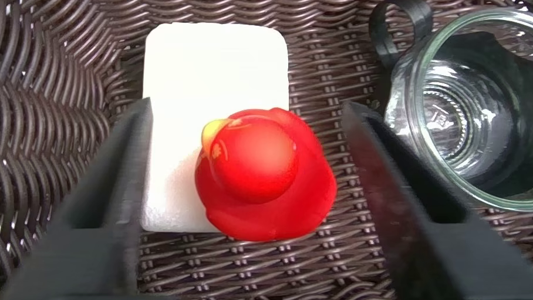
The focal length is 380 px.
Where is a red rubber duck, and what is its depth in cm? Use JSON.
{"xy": [263, 173], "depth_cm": 10.7}
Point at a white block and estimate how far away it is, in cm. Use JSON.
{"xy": [216, 64], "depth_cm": 15.6}
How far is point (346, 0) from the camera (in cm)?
18.1
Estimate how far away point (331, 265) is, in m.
0.177
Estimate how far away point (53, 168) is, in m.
0.133
